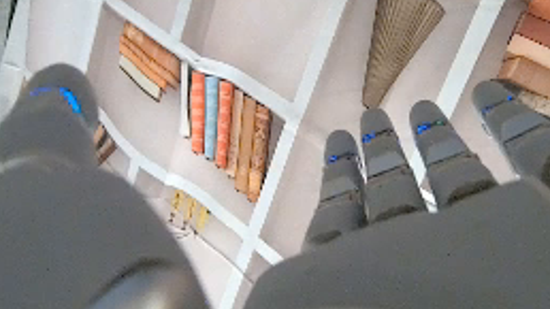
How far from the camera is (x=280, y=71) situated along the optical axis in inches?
21.18

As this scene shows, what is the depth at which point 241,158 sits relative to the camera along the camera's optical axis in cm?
59.0

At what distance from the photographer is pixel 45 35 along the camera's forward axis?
74.6 centimetres

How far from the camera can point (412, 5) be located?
1.411ft

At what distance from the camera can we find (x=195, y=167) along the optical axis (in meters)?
0.634

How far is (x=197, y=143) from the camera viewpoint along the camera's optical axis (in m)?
0.625

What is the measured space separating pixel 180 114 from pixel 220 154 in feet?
0.236

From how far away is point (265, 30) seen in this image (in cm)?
53.8

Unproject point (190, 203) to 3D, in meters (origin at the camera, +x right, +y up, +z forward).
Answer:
(-0.109, -0.057, 0.650)

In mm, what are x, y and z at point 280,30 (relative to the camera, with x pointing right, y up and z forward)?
(8, 131, 528)

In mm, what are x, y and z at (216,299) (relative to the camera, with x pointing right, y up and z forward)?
(-73, -170, 646)

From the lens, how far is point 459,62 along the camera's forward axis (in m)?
0.414

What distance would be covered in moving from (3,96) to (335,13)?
25.27 inches

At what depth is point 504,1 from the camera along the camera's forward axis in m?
0.384
